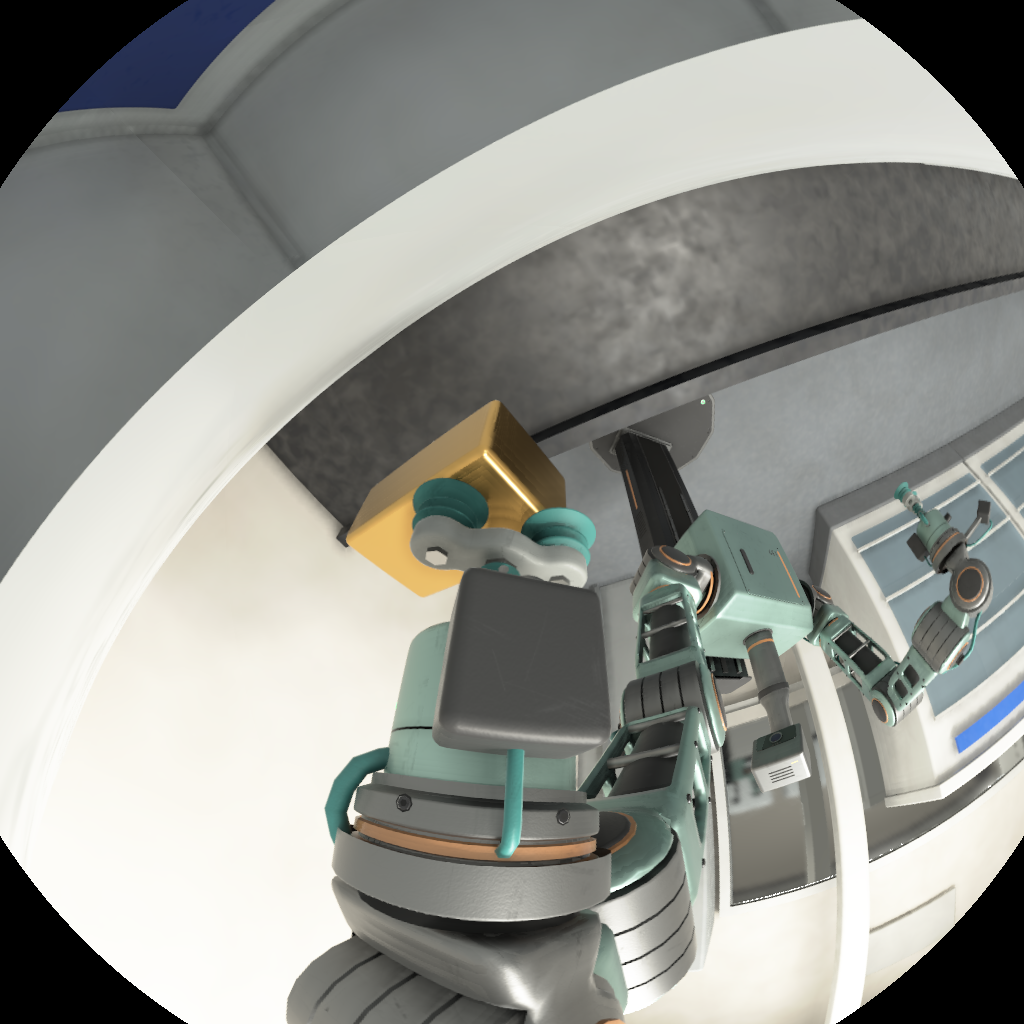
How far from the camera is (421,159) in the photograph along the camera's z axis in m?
0.361

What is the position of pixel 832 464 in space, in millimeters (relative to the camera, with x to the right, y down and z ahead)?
(1962, -291, 1616)

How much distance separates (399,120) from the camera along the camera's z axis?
30.8 cm

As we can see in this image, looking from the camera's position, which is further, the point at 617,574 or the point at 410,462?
the point at 617,574

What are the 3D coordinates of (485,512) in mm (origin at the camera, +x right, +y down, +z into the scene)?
(-11, 0, 150)

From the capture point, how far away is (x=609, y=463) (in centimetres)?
151.7

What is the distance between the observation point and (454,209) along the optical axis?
0.065 feet

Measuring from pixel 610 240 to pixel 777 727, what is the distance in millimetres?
855

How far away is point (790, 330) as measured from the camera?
0.480 m

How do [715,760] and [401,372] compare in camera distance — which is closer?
[401,372]

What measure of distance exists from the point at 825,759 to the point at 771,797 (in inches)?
24.40

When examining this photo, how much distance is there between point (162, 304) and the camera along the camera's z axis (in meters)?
0.236

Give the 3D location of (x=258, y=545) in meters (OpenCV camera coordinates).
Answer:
(-0.560, 0.074, 0.671)

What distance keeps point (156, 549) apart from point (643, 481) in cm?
120.5

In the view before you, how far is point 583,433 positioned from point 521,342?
196 mm

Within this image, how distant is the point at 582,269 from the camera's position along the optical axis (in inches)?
19.02

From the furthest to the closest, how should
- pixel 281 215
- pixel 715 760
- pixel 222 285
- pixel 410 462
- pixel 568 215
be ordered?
pixel 715 760
pixel 281 215
pixel 222 285
pixel 410 462
pixel 568 215

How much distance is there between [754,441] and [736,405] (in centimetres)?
26.1

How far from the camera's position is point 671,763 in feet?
0.558

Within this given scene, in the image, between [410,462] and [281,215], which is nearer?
[410,462]

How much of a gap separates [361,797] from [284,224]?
771 millimetres

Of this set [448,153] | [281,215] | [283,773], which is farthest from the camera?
[283,773]

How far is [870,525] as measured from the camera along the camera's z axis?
4.919 ft
